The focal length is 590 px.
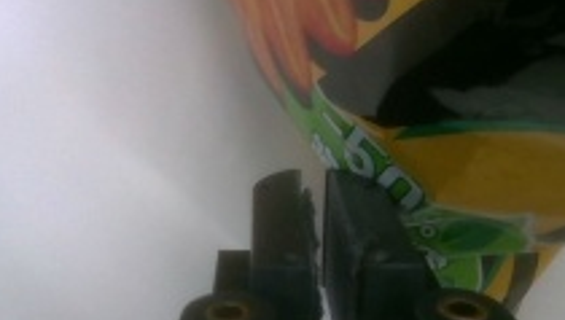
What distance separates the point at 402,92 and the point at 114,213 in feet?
0.301

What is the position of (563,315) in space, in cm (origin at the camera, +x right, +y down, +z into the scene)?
(7.3, 4.1, 15.2)

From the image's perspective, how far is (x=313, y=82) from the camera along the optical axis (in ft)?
0.287

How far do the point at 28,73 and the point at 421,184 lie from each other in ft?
0.369

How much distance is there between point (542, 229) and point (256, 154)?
85 millimetres

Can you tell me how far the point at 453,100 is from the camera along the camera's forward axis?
69 millimetres

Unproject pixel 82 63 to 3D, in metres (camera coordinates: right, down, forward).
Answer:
(-0.054, -0.026, 0.155)

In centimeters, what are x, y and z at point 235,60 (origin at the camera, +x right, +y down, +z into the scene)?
(-1.3, -2.7, 16.3)

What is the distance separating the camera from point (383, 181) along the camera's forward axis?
0.090 meters

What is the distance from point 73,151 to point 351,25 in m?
0.096

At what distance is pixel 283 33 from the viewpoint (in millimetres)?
88

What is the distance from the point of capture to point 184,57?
0.161m

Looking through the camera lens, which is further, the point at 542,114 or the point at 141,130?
the point at 141,130

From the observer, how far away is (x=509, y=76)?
0.062 m

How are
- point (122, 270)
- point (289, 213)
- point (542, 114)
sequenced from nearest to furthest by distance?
point (542, 114)
point (289, 213)
point (122, 270)

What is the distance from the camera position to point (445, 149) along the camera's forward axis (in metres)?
0.076

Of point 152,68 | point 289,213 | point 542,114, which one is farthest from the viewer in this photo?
point 152,68

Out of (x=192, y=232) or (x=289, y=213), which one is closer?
(x=289, y=213)

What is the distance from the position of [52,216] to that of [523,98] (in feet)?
0.373

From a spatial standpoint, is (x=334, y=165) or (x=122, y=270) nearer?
(x=334, y=165)

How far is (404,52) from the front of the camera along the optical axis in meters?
0.069

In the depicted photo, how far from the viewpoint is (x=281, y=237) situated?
84mm
